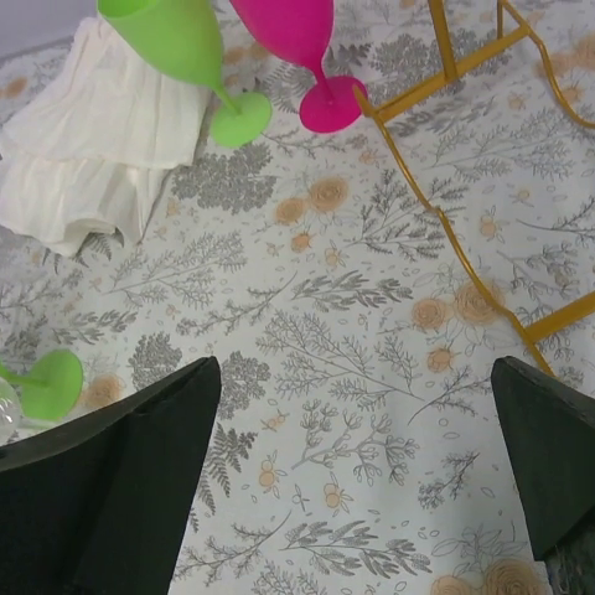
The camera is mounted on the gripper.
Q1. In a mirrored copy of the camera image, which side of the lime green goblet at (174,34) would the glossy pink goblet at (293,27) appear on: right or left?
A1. left

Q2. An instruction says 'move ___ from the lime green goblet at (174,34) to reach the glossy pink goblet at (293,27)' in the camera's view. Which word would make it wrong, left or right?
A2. left

